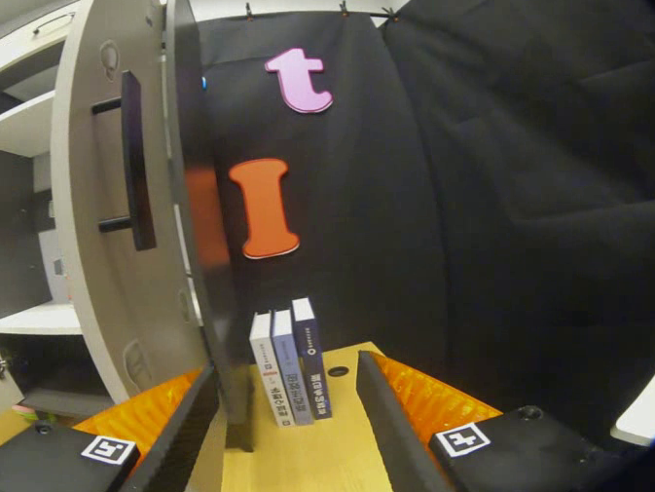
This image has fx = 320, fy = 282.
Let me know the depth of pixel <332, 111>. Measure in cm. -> Around 88.2 centimetres.
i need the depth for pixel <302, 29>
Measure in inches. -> Around 33.7 inches.
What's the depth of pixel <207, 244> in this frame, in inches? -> Around 18.6 inches.
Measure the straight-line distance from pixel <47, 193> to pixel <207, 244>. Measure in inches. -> Around 21.3 inches.
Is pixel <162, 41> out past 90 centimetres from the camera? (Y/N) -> N.
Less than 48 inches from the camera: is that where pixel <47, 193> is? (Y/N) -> Y.
